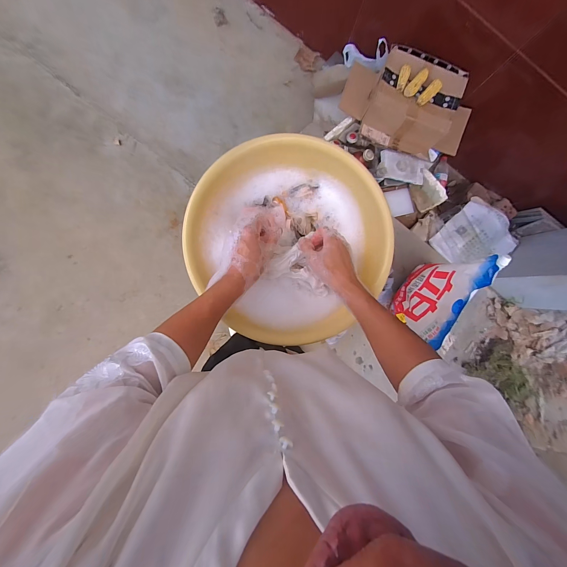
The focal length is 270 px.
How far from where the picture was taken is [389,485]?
0.20 m

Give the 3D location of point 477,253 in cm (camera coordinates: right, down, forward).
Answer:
(108.9, -16.8, 153.9)

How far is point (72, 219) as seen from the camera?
1439mm

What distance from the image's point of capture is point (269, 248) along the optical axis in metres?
0.48

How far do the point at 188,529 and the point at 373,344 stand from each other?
13.93 inches

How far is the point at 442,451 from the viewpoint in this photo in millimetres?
234

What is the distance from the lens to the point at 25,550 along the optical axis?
5.89 inches

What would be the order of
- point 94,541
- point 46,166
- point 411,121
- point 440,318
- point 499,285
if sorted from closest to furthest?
point 94,541
point 440,318
point 411,121
point 46,166
point 499,285

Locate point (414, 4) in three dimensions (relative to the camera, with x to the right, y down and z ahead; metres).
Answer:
(0.557, -1.184, 1.166)

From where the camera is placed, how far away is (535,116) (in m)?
1.46

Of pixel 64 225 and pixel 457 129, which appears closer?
pixel 457 129

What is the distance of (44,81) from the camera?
57.29 inches

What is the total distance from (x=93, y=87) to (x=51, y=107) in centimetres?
23.9

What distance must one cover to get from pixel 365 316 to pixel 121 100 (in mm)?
1824

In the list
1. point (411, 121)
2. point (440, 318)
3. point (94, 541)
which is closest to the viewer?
point (94, 541)

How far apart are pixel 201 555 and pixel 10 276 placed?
5.979 ft

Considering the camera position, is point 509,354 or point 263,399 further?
point 509,354

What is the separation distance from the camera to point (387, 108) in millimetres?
1130

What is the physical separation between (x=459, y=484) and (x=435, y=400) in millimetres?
158

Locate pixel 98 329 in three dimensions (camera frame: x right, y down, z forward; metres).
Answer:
(-0.894, 0.223, 1.327)

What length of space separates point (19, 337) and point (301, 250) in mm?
1605

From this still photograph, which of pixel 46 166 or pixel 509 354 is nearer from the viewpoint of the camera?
pixel 46 166

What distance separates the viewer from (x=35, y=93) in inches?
56.90
